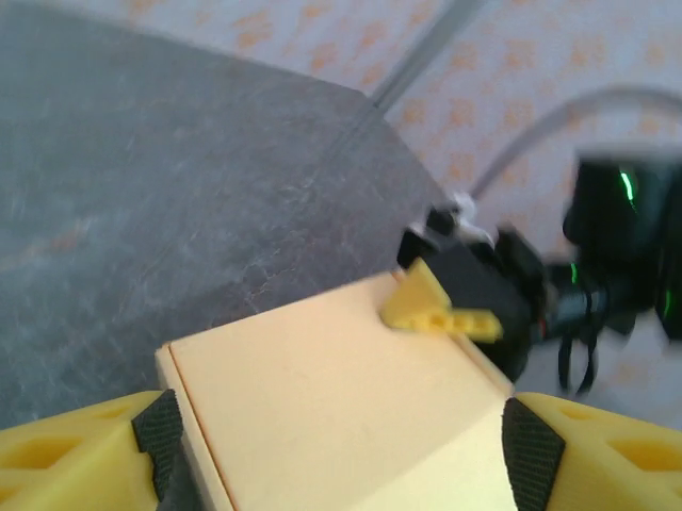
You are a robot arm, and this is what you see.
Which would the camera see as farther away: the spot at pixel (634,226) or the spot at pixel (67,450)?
the spot at pixel (634,226)
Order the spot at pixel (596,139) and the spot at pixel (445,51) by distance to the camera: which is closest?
the spot at pixel (596,139)
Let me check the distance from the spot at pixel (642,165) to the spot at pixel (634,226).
37 mm
